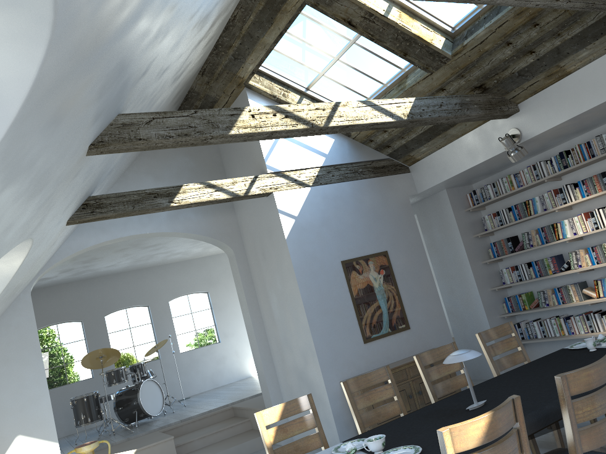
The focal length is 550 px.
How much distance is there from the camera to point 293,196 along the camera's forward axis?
22.3 ft

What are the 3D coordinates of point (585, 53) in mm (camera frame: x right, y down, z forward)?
(2695, -1653, 5219)

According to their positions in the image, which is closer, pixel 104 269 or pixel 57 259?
pixel 57 259

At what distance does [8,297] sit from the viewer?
5577mm

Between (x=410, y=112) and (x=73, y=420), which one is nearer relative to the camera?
(x=410, y=112)

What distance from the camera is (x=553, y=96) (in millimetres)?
5704

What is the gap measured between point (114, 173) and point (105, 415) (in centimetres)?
544

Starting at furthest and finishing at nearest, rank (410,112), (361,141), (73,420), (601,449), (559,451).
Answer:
(73,420)
(361,141)
(410,112)
(601,449)
(559,451)

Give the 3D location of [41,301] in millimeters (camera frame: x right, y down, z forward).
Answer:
(-5284, 1495, 11037)

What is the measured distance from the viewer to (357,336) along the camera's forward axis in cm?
668

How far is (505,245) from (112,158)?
5322mm

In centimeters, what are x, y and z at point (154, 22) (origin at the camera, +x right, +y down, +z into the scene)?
(-83, -114, 304)

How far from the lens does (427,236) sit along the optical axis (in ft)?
27.8

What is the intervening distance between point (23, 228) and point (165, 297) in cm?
862

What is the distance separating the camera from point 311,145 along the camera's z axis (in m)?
7.10

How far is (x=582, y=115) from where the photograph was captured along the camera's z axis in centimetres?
560

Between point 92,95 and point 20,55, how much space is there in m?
1.03

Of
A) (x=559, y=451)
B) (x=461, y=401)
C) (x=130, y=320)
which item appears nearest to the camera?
(x=559, y=451)

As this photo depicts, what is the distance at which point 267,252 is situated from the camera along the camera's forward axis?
278 inches

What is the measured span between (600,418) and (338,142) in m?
4.30

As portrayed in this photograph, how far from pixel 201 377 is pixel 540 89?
9205 millimetres

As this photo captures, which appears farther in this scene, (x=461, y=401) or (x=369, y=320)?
(x=369, y=320)

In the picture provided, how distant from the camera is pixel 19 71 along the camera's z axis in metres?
1.99
